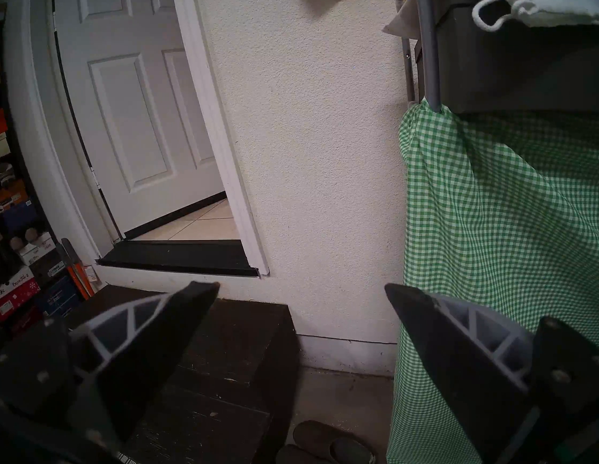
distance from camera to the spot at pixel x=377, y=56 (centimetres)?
around 44.8 cm

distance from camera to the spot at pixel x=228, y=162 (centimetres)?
around 63.5 cm

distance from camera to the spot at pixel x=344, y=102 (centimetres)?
around 50.5 cm

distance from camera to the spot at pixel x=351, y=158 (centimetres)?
around 55.5 cm

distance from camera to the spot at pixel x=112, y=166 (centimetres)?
around 107.1 cm

